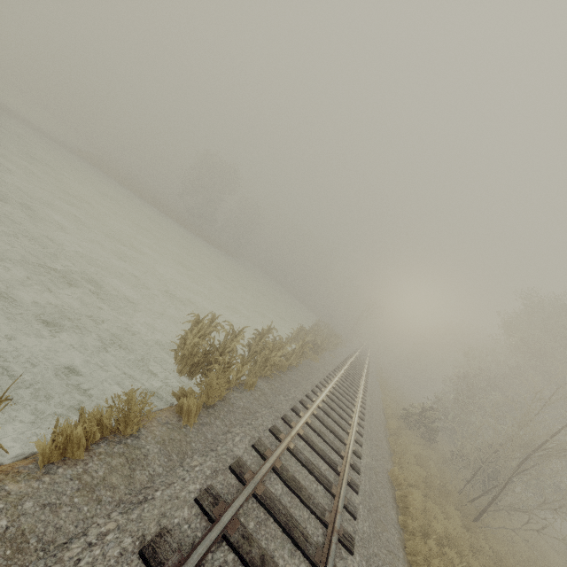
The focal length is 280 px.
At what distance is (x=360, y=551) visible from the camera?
520cm

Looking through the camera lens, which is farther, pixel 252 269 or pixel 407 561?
pixel 252 269

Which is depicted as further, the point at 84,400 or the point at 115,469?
the point at 84,400

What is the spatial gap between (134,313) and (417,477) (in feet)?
40.4

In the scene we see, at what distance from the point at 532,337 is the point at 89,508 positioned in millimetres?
29708

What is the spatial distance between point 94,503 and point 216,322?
642 cm

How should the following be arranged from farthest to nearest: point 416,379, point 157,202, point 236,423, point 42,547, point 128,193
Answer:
point 416,379 > point 157,202 > point 128,193 > point 236,423 > point 42,547

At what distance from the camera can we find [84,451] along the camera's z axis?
12.4 ft

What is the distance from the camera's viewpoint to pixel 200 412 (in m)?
5.98

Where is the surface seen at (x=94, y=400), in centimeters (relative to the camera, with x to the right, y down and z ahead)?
(-366, 226, 549)

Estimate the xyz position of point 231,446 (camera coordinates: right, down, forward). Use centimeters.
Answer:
(-99, 312, 541)

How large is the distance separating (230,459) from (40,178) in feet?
61.3

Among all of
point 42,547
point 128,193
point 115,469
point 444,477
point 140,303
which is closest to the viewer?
point 42,547

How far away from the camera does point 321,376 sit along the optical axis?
567 inches

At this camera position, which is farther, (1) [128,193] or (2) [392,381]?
(2) [392,381]

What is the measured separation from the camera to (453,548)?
324 inches

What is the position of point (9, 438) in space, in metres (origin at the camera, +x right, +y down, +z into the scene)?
(-3.87, 2.18, 4.00)

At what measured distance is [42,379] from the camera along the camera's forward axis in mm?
5133
